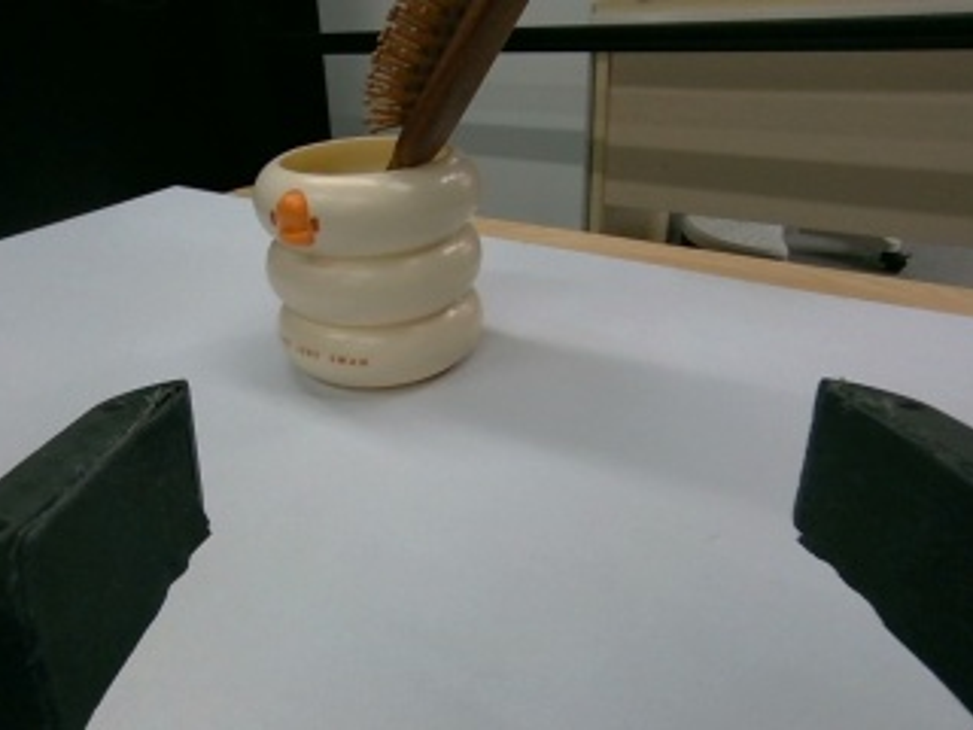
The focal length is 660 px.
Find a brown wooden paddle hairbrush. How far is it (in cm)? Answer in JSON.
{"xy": [442, 38], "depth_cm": 24.3}
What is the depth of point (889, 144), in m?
1.155
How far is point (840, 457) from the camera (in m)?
0.086
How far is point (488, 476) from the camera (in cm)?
25.3
